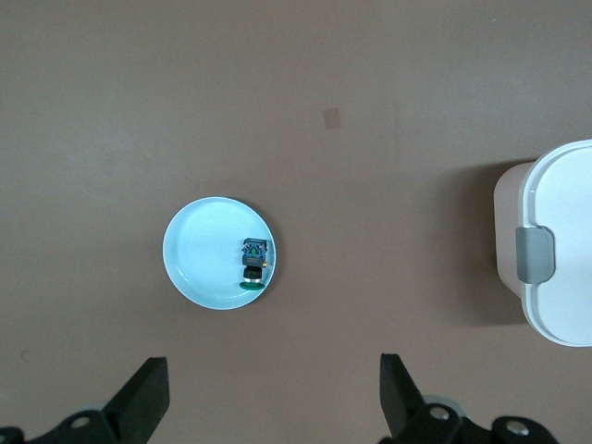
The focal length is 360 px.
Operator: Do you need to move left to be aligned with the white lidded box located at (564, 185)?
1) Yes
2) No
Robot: 2
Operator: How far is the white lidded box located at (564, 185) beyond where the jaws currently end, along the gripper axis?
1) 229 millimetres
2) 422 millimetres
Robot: 1
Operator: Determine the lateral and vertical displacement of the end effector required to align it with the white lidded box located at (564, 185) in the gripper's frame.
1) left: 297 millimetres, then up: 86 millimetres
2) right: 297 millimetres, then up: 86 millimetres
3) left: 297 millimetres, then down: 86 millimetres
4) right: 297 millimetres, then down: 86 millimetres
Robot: 2
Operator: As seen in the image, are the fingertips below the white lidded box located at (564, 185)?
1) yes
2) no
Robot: 1
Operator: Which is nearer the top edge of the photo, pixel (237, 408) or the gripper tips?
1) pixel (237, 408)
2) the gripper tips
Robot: 2
